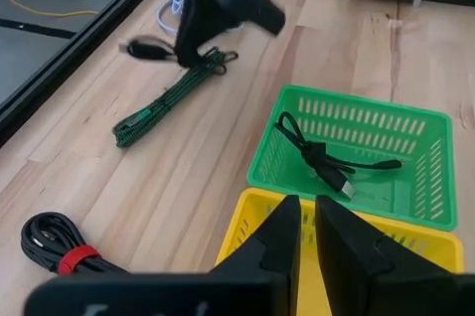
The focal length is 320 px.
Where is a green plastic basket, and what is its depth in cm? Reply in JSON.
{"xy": [373, 131], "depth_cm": 30.7}
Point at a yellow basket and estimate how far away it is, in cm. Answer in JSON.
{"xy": [434, 243], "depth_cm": 21.8}
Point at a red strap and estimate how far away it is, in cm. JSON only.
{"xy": [83, 251], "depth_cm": 24.2}
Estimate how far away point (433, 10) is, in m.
0.482
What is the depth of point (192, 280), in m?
0.035
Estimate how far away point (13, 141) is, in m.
0.333
